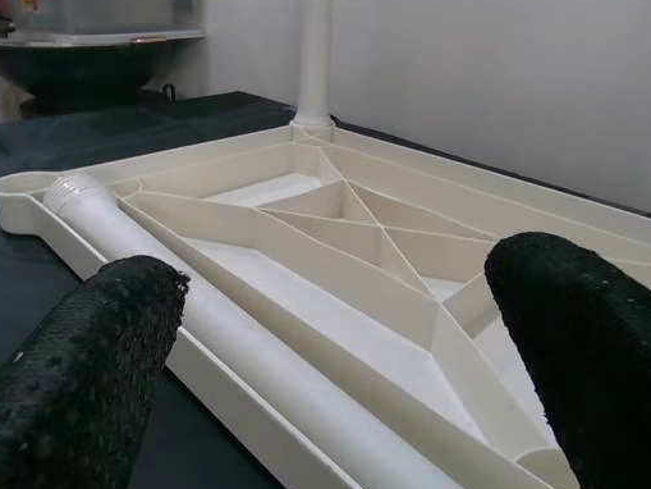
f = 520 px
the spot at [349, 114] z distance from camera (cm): 77.3
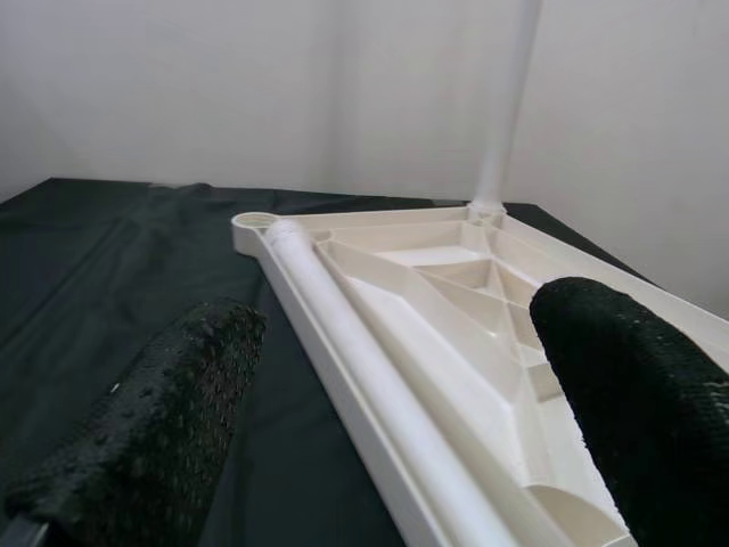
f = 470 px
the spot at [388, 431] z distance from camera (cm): 23.6
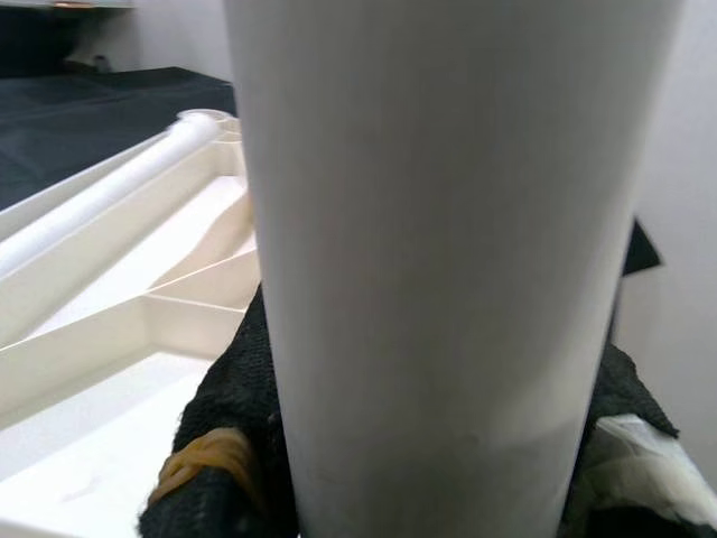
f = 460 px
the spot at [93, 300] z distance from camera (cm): 27.8
